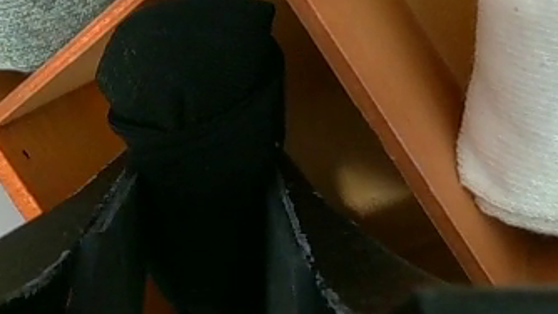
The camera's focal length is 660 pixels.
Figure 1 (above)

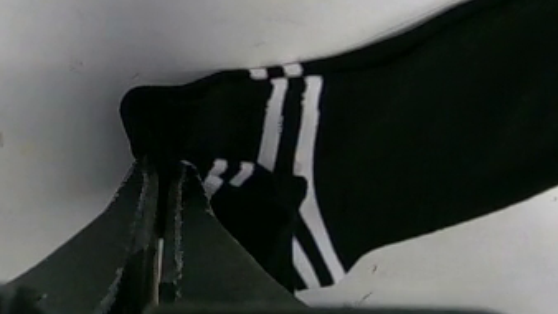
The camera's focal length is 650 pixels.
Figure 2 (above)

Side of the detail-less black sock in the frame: right.
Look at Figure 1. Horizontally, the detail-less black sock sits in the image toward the left.
